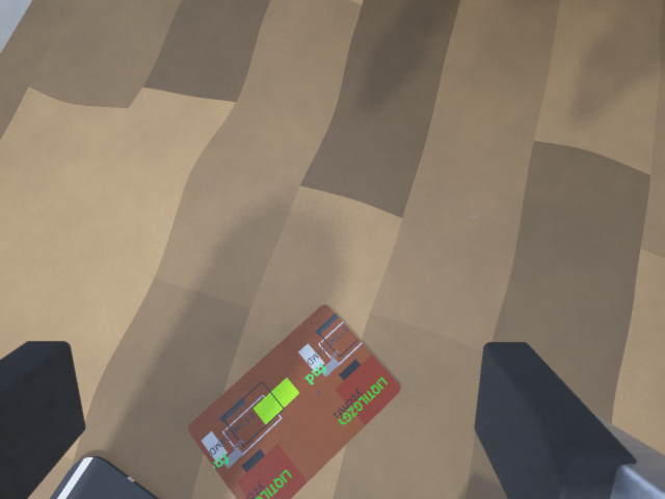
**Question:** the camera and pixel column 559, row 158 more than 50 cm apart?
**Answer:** Nope.

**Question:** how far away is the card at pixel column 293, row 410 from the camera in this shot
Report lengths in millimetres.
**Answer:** About 188 mm.

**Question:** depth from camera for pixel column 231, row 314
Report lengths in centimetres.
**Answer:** About 20.2 cm.

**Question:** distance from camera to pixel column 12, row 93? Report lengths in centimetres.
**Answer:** About 24.5 cm.

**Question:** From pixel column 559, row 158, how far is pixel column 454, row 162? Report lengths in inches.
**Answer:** About 2.2 in.

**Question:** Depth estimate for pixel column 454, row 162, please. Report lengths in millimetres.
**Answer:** About 219 mm.

